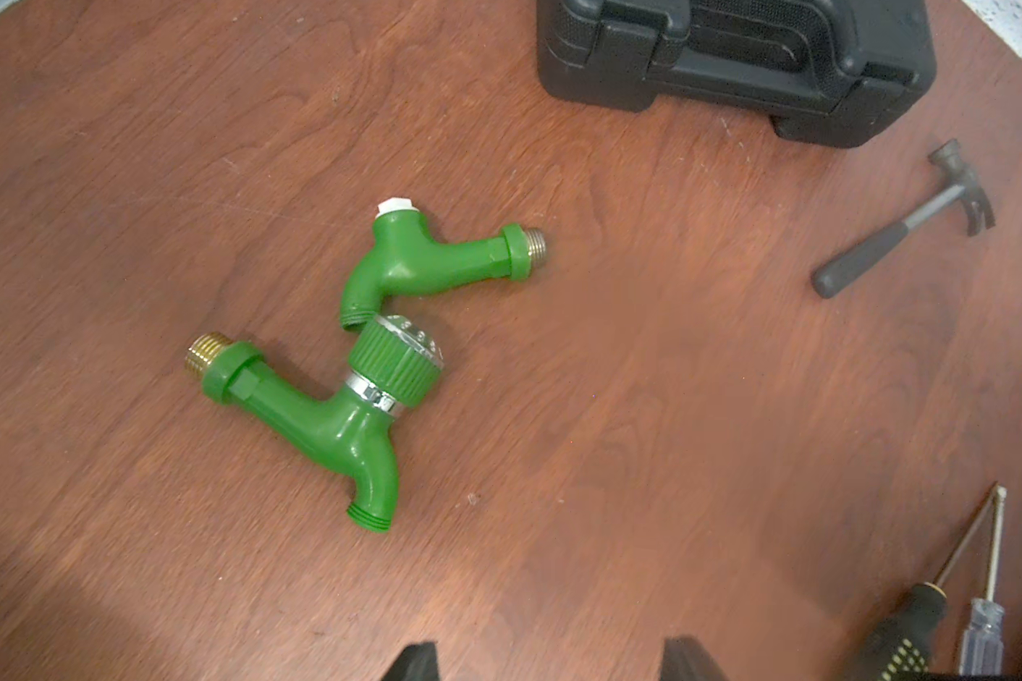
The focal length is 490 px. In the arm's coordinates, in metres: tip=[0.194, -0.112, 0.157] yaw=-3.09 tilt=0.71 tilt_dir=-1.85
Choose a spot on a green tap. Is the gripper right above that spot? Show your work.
Green tap: at (407, 266)
Spot straight below the gripper: (475, 542)
Offset right in the picture ≈ -0.038 m
Offset up in the picture ≈ 0.124 m
Picture right, in the arm's axes = (cos(yaw), sin(yaw)) = (cos(-3.09), sin(-3.09)) = (-0.999, -0.052)
Picture up, in the arm's axes = (-sin(yaw), cos(yaw)) = (0.052, -0.999)
Move = offset right × picture right + offset up × picture up = -0.038 × (-0.999, -0.052) + 0.124 × (0.052, -0.999) = (0.044, -0.122) m
New position = tip + move = (0.194, -0.112) + (0.044, -0.122) = (0.238, -0.234) m
Length of the move = √(0.044² + (-0.122)²) = 0.130 m
Lined up (within 0.02 m)? 0.130 ≥ 0.02, so no
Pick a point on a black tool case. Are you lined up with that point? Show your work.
Black tool case: at (779, 25)
Spot straight below the gripper: (475, 542)
Offset right in the picture ≈ 0.166 m
Offset up in the picture ≈ 0.276 m
Picture right, in the arm's axes = (cos(yaw), sin(yaw)) = (cos(-3.09), sin(-3.09)) = (-0.999, -0.052)
Picture up, in the arm's axes = (-sin(yaw), cos(yaw)) = (0.052, -0.999)
Move = offset right × picture right + offset up × picture up = 0.166 × (-0.999, -0.052) + 0.276 × (0.052, -0.999) = (-0.151, -0.284) m
New position = tip + move = (0.194, -0.112) + (-0.151, -0.284) = (0.043, -0.396) m
Length of the move = √((-0.151)² + (-0.284)²) = 0.322 m
Lined up (within 0.02 m)? 0.322 ≥ 0.02, so no
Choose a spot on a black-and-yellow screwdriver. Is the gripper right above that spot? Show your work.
Black-and-yellow screwdriver: at (894, 649)
Spot straight below the gripper: (475, 542)
Offset right in the picture ≈ 0.223 m
Offset up in the picture ≈ -0.057 m
Picture right, in the arm's axes = (cos(yaw), sin(yaw)) = (cos(-3.09), sin(-3.09)) = (-0.999, -0.052)
Picture up, in the arm's axes = (-sin(yaw), cos(yaw)) = (0.052, -0.999)
Move = offset right × picture right + offset up × picture up = 0.223 × (-0.999, -0.052) + (-0.057) × (0.052, -0.999) = (-0.226, 0.045) m
New position = tip + move = (0.194, -0.112) + (-0.226, 0.045) = (-0.032, -0.067) m
Length of the move = √((-0.226)² + 0.045²) = 0.230 m
Lined up (within 0.02 m)? 0.230 ≥ 0.02, so no
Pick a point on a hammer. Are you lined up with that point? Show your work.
Hammer: at (861, 257)
Spot straight below the gripper: (475, 542)
Offset right in the picture ≈ 0.248 m
Offset up in the picture ≈ 0.161 m
Picture right, in the arm's axes = (cos(yaw), sin(yaw)) = (cos(-3.09), sin(-3.09)) = (-0.999, -0.052)
Picture up, in the arm's axes = (-sin(yaw), cos(yaw)) = (0.052, -0.999)
Move = offset right × picture right + offset up × picture up = 0.248 × (-0.999, -0.052) + 0.161 × (0.052, -0.999) = (-0.239, -0.174) m
New position = tip + move = (0.194, -0.112) + (-0.239, -0.174) = (-0.045, -0.286) m
Length of the move = √((-0.239)² + (-0.174)²) = 0.296 m
Lined up (within 0.02 m)? 0.296 ≥ 0.02, so no
